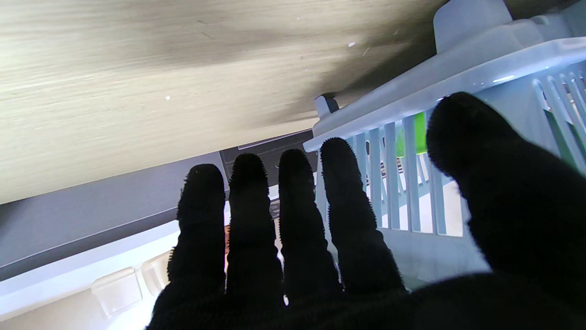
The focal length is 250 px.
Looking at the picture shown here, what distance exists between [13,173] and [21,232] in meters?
0.277

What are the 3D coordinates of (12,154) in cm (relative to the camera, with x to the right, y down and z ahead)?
(-25.9, -0.8, 22.4)

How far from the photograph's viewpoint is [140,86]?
0.170 metres

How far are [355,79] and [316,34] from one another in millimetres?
142

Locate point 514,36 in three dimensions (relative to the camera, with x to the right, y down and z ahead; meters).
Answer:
(0.133, -0.077, 0.149)

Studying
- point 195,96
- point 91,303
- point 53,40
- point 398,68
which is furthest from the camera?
point 91,303

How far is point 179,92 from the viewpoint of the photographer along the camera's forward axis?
0.197 m

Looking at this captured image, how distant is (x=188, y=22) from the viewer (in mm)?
123

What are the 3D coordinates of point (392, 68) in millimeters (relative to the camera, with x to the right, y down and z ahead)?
(116, -113, 300)

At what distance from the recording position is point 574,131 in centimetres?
15.2

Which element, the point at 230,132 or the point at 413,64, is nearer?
the point at 413,64

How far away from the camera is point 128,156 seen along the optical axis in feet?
1.178

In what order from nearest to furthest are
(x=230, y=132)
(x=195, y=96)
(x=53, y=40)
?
(x=53, y=40), (x=195, y=96), (x=230, y=132)

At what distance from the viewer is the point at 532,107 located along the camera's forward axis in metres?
0.145

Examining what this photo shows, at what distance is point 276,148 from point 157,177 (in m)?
0.263

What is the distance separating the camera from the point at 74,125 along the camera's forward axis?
0.659 feet

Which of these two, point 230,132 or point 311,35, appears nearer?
point 311,35

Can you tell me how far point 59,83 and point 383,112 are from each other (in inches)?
8.50

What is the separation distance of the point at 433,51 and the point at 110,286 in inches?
26.39

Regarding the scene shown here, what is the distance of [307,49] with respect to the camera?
189 mm

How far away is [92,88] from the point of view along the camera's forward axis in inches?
6.13

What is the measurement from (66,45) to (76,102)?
68 millimetres

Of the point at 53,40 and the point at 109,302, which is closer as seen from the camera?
the point at 53,40
